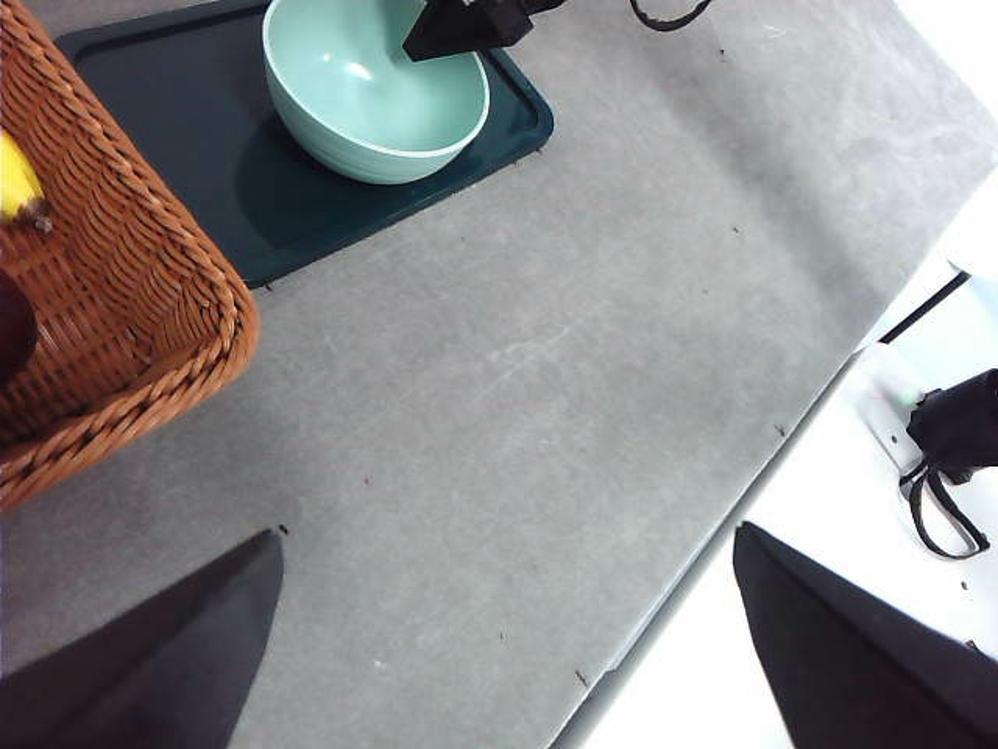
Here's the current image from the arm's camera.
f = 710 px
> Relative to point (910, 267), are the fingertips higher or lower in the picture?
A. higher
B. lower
B. lower
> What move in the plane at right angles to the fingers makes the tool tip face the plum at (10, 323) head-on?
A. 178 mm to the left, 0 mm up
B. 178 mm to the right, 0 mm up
A. 178 mm to the left, 0 mm up
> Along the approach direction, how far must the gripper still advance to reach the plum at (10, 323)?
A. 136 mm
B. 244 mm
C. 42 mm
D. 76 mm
A. 136 mm
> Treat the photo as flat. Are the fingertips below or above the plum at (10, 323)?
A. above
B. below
B. below
